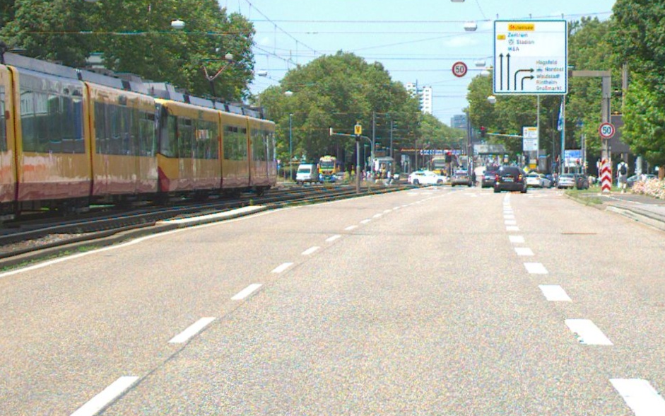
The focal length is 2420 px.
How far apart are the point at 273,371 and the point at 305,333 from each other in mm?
3444

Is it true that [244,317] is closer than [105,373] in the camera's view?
No

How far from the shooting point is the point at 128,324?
68.5 ft

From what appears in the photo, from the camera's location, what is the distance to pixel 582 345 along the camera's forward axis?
18.6 metres

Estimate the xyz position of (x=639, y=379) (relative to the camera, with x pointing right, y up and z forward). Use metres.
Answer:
(2.03, -1.12, 15.93)

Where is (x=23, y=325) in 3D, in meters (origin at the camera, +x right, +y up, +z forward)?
(-2.60, -0.98, 20.59)

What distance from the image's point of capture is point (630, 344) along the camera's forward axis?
19.0 meters

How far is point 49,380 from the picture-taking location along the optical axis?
15.8 m

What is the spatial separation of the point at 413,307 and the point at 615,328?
327 centimetres

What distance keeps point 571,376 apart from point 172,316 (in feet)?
20.8

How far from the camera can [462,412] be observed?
14.0 meters

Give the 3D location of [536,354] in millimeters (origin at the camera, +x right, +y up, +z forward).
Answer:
(1514, -1083, 17943)

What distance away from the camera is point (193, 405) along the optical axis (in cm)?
1433

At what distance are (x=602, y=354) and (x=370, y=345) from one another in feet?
6.10

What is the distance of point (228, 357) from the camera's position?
17715mm

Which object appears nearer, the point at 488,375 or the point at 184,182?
the point at 488,375

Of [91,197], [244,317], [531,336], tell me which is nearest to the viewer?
[531,336]

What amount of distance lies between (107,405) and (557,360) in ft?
14.7

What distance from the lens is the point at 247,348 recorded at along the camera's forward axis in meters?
18.4

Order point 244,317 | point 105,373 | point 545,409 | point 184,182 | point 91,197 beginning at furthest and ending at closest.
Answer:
point 184,182 → point 91,197 → point 244,317 → point 105,373 → point 545,409

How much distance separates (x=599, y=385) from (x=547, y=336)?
12.3 feet

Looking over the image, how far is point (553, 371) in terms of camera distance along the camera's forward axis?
16719 mm

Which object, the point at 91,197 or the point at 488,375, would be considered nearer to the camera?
the point at 488,375
